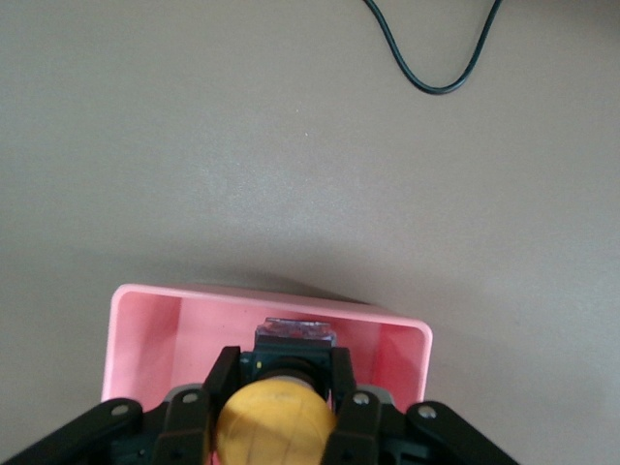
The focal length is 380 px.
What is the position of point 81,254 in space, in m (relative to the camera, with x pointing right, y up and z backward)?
(-0.147, -0.013, -0.237)

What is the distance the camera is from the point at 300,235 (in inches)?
9.39

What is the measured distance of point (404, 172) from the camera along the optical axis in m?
0.239

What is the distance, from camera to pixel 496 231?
0.787 feet

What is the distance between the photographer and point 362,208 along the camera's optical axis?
0.784 ft

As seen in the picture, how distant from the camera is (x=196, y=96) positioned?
0.238 m

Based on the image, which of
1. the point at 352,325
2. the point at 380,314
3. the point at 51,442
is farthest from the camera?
the point at 352,325

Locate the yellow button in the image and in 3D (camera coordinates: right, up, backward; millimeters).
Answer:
(275,424), at (-11, -58, -113)

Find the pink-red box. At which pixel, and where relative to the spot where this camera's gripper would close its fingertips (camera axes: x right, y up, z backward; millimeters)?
(145, 334), offset (-75, 8, -29)

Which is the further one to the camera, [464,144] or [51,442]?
[464,144]

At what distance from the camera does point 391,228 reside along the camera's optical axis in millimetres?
239

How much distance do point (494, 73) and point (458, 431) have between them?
22.5 centimetres

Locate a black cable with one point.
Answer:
[439, 90]

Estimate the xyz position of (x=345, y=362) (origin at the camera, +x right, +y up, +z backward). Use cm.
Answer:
(1.3, -4.9, -14.3)

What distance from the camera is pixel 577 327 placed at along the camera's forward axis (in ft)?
0.789

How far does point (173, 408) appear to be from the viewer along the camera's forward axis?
111 mm

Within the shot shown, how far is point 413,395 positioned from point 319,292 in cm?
8.6

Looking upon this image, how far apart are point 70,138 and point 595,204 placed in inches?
13.41

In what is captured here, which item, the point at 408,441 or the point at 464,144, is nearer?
the point at 408,441

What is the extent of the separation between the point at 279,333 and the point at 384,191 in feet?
0.390
